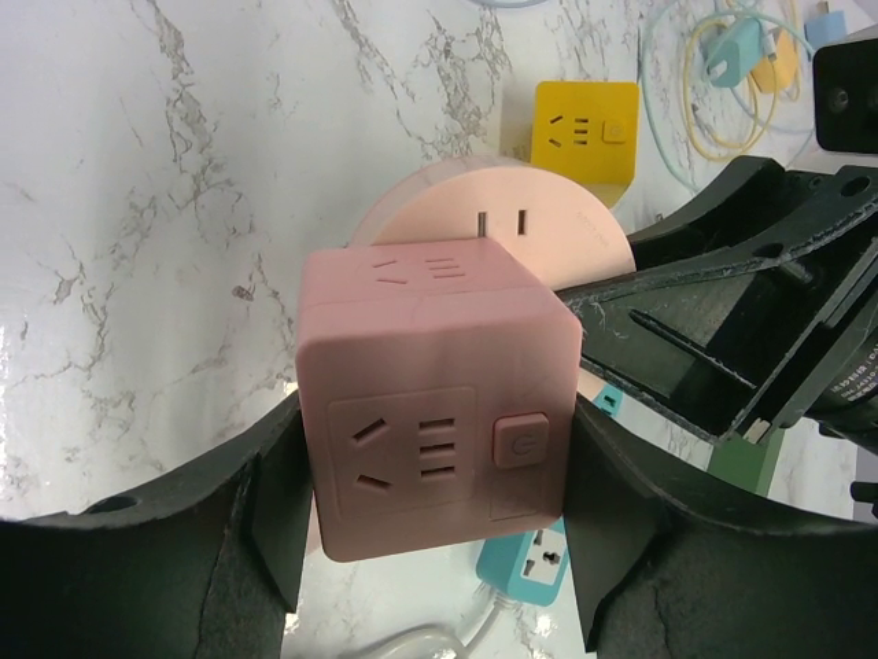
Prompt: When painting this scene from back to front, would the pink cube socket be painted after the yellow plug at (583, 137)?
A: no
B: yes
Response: B

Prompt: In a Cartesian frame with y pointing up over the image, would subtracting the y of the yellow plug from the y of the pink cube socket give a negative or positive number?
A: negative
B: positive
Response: A

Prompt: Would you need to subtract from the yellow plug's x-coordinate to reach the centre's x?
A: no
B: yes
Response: B

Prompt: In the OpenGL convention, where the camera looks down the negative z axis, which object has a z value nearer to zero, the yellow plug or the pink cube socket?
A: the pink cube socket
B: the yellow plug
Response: A

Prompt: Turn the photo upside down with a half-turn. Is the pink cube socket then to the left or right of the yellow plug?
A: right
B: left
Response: A

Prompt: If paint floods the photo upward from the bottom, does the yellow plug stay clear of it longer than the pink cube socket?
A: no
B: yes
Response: B

